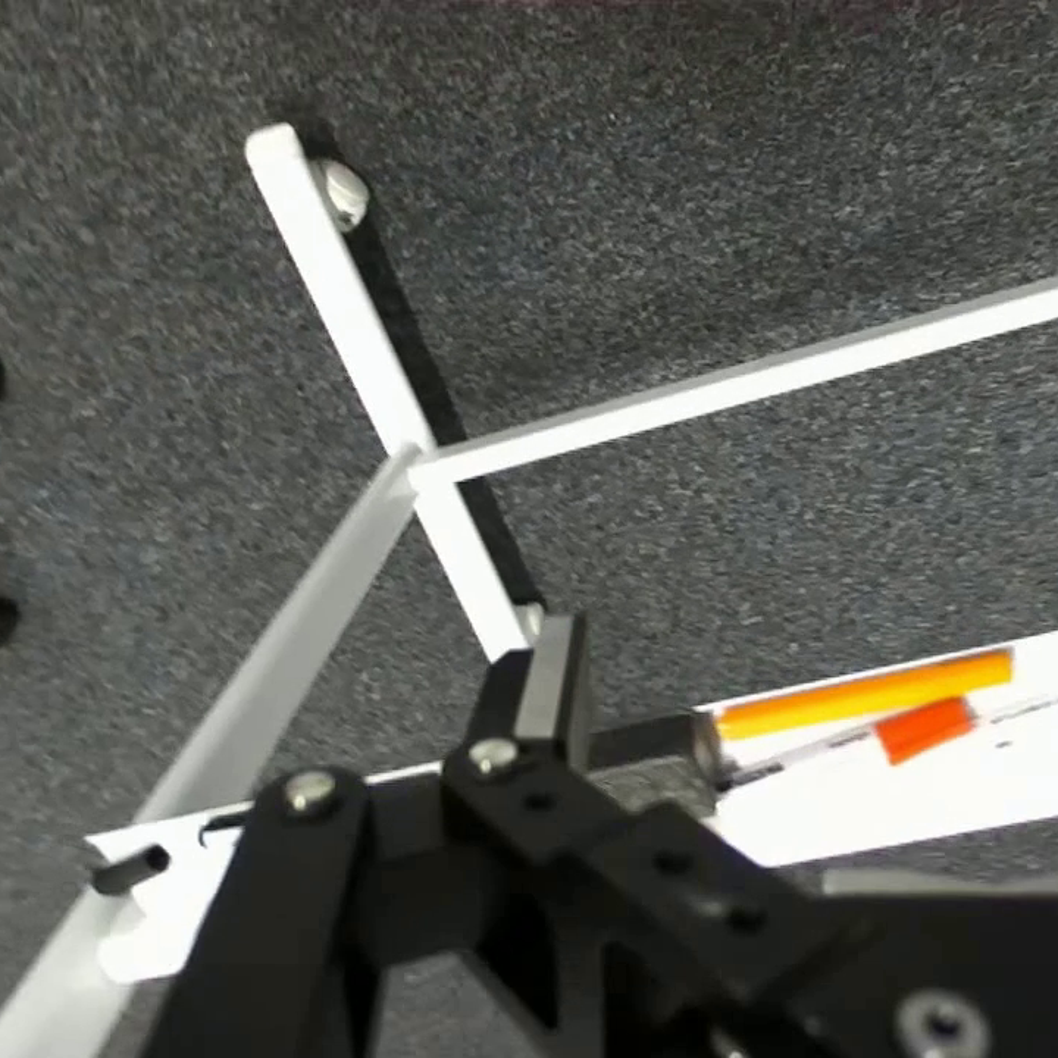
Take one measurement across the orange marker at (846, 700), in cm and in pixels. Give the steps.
Physical size ≈ 13.8 cm
Edge pixels: (717, 728), (1011, 666)
Size in pixels = √((1011 − 717)² + (728 − 666)²) = 300 px
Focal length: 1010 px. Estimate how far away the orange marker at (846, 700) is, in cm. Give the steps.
Depth = focal length × physical size / size in pixels = 1010 × 13.8 / 300 = 46.5 cm
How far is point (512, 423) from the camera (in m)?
1.281
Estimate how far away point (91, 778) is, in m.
1.623
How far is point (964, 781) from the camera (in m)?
0.480
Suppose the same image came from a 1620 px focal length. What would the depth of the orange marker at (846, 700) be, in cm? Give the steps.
Depth = focal length × physical size / size in pixels = 1620 × 13.8 / 300 = 74.5 cm
